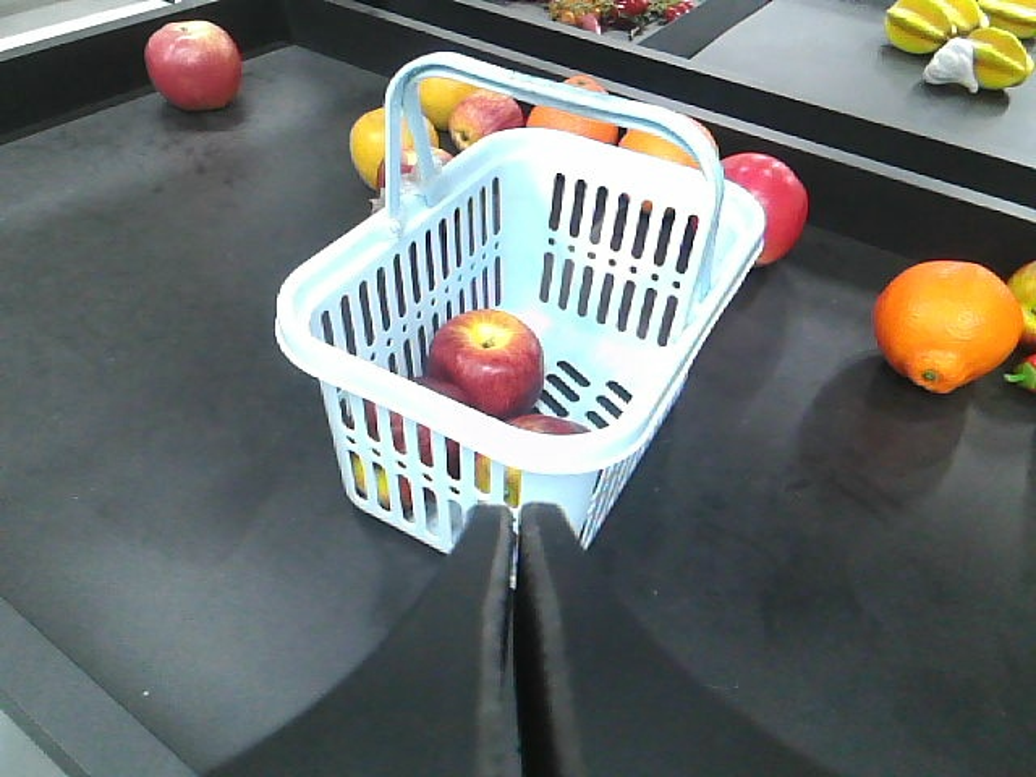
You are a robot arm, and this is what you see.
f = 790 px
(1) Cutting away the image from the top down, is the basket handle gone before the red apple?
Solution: yes
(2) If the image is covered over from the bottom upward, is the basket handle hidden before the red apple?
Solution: no
